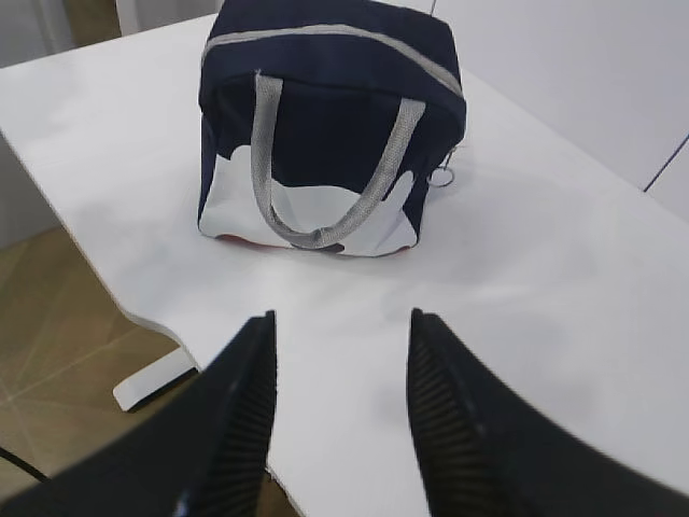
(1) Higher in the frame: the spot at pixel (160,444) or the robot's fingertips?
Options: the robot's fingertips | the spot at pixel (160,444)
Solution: the robot's fingertips
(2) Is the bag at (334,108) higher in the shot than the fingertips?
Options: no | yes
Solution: yes
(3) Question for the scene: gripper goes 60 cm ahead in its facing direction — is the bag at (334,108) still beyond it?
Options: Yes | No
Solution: No
